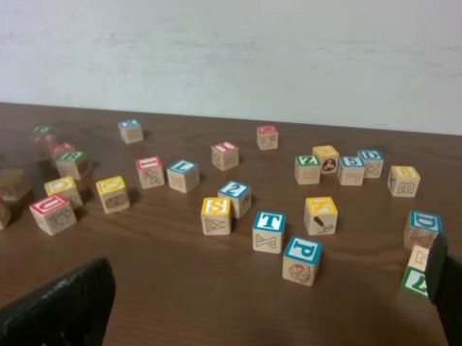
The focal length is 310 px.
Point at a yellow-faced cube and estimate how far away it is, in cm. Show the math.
Position in the image: (402, 183)
Edge pixels: (402, 197), (404, 166)
Span in pixels = √((404 - 402)² + (197 - 166)²) = 31 px
True span ≈ 4.1 cm
Distance from the camera = focal length · true span / span in pixels = 310 · 4.1 / 31 = 41.0 cm
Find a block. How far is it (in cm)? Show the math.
Position in the image: (302, 253)
Edge pixels: (295, 281), (306, 239)
Span in pixels = √((306 - 295)² + (281 - 239)²) = 43 px
True span ≈ 4.0 cm
Distance from the camera = focal length · true span / span in pixels = 310 · 4.0 / 43 = 28.8 cm
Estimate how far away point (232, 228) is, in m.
0.356
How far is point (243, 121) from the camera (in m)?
0.616
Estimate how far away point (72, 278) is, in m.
0.076
